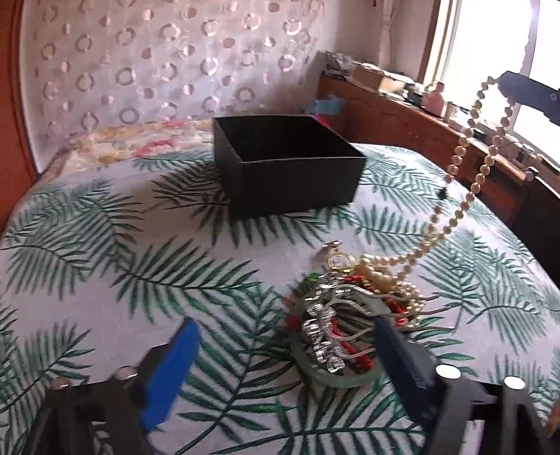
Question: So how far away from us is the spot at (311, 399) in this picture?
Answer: 0.118 m

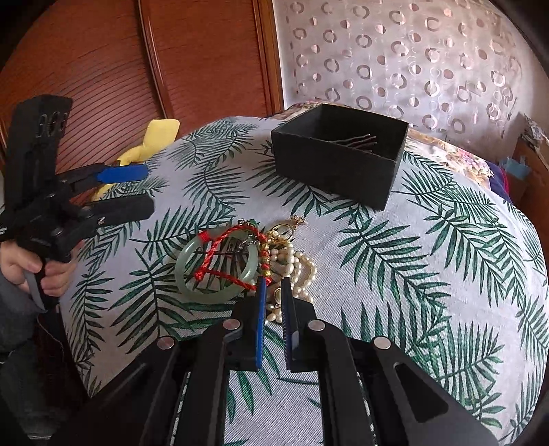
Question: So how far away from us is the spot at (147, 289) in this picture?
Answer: 0.155 m

